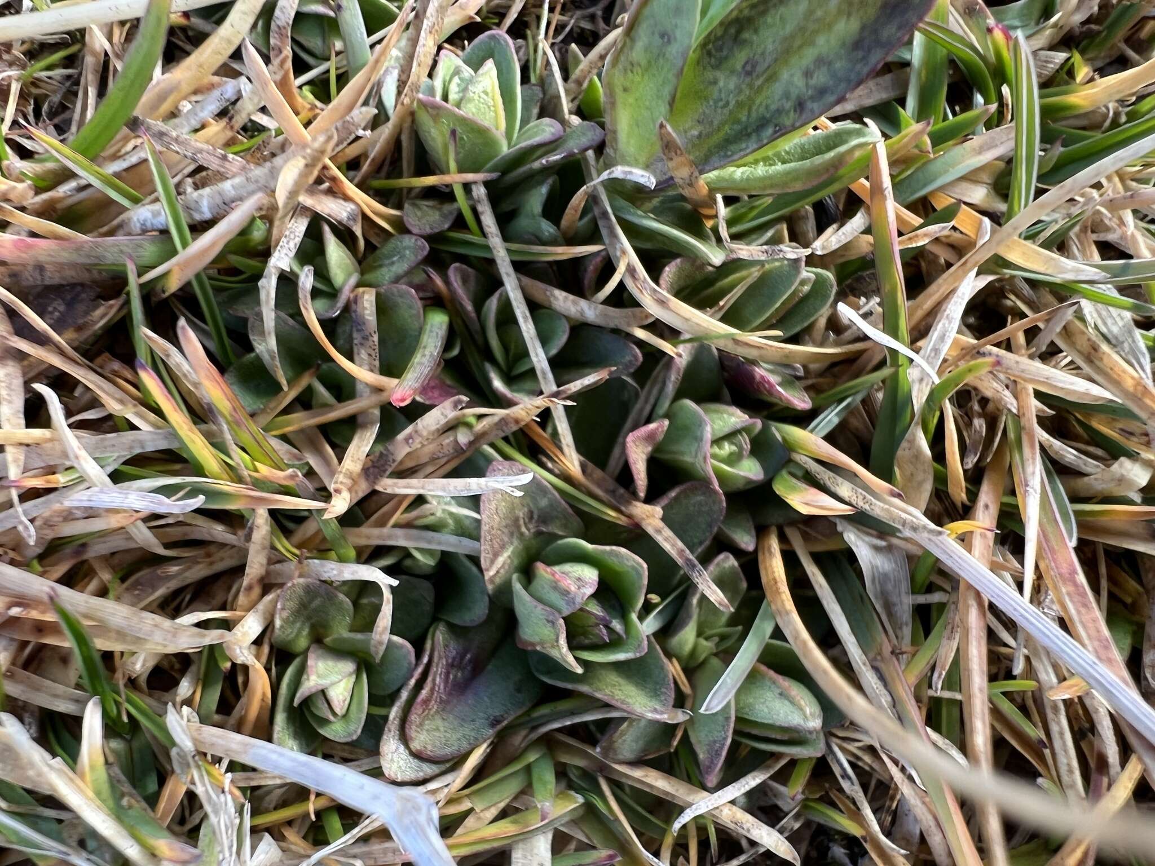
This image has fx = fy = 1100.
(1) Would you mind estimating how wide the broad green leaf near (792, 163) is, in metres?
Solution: Roughly 0.006 metres.
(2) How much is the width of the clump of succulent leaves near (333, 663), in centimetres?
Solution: 1.7 centimetres, roughly.
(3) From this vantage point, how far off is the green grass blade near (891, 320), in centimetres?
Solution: That's 13.3 centimetres.
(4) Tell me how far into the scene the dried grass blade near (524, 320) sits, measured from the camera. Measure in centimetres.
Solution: About 13.4 centimetres from the camera.
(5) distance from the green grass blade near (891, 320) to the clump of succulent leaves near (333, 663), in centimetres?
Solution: About 7.8 centimetres apart.
